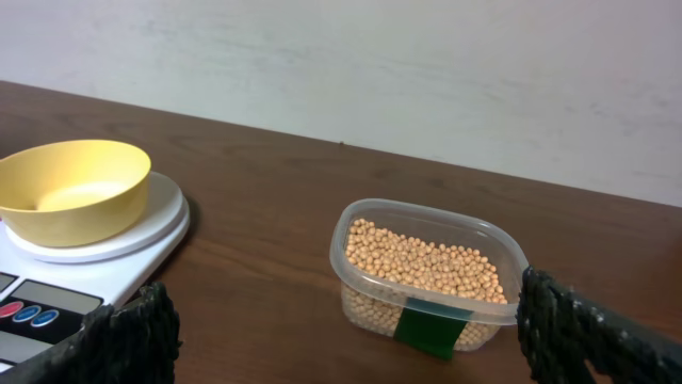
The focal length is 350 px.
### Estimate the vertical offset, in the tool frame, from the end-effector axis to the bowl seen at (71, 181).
Down 5.8cm

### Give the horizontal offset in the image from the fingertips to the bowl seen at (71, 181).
Left 25.6cm

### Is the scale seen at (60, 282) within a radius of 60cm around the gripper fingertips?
Yep

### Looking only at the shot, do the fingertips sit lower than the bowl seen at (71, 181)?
Yep

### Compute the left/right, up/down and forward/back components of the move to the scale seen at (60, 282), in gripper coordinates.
Left 21.6cm; down 10.4cm; forward 13.8cm

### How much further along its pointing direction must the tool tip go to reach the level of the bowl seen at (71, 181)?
22.8cm

